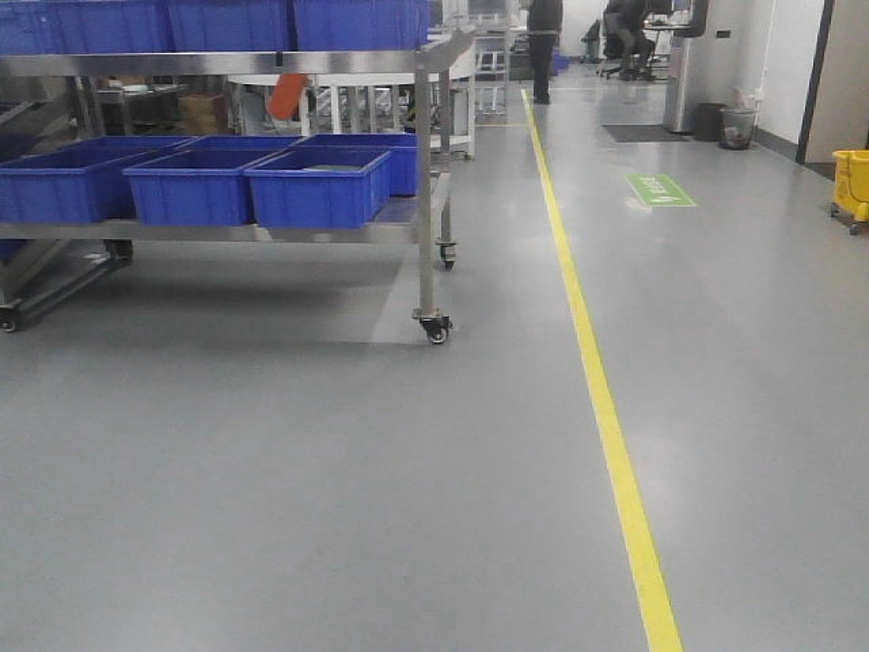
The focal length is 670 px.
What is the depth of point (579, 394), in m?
1.866
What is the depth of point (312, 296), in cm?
265.4
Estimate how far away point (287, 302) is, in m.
2.616
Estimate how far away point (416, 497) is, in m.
1.485
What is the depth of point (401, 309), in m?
2.444
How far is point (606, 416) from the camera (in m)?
1.742
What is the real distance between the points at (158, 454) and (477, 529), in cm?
83.3
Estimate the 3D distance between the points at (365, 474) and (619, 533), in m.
0.582
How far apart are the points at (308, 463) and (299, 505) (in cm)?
15.9
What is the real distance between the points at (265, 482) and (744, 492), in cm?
107.5
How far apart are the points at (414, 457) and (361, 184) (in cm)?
85.0
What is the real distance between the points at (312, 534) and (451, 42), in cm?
134.3
